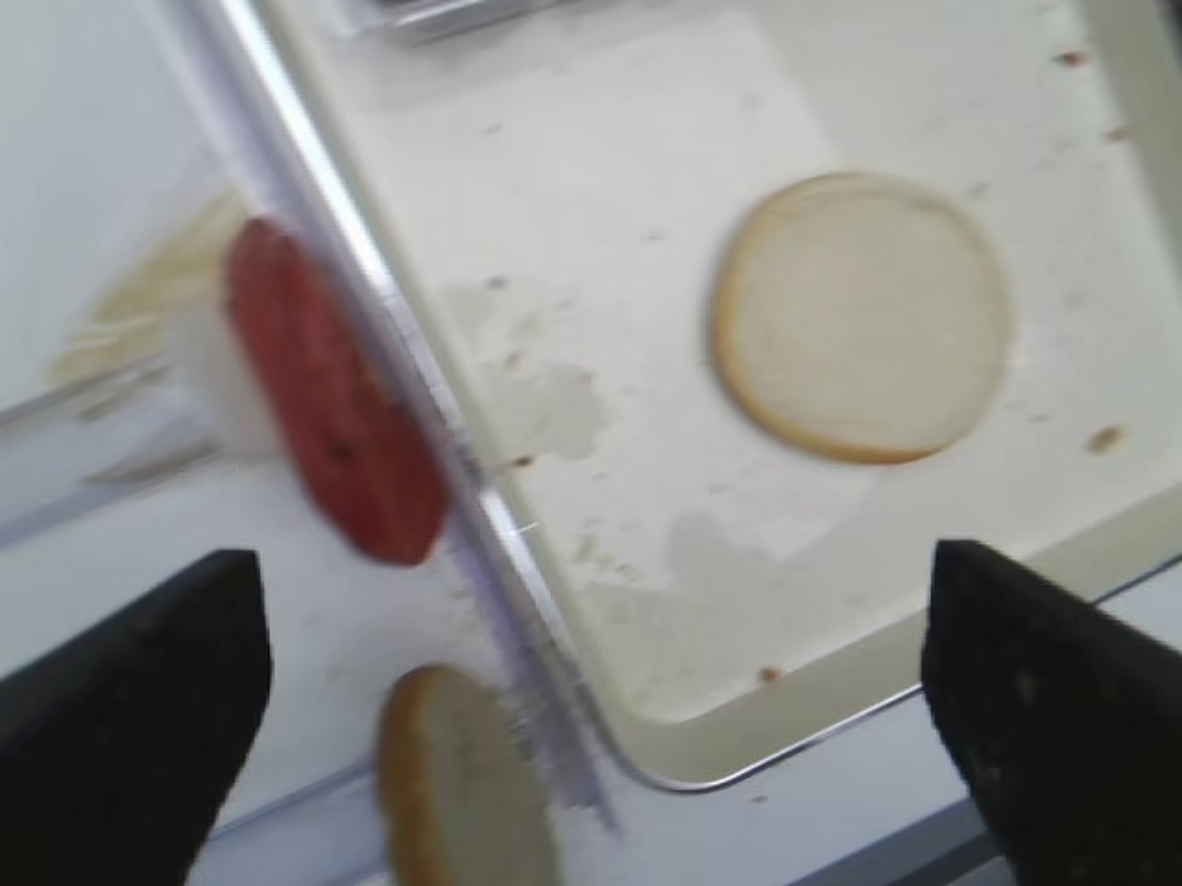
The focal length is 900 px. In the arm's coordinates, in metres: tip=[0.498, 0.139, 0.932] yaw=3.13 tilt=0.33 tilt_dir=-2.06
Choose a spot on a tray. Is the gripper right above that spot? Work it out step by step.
Tray: pixel (556, 167)
Spot straight below the gripper: (511, 452)
Gap right in the picture ≈ 0.015 m
Gap up in the picture ≈ 0.085 m
Picture right, in the arm's axes = (cos(yaw), sin(yaw)) = (cos(3.13), sin(3.13)) = (-1.000, 0.012)
Picture up, in the arm's axes = (-sin(yaw), cos(yaw)) = (-0.012, -1.000)
Move = gap right × picture right + gap up × picture up = 0.015 × (-1.000, 0.012) + 0.085 × (-0.012, -1.000) = (-0.016, -0.085) m
Goal = tip + move = (0.498, 0.139) + (-0.016, -0.085) = (0.482, 0.054) m
Distance to move = √((-0.016)² + (-0.085)²) = 0.086 m
Lined up (within 0.02 m)? 0.086 ≥ 0.02, so no
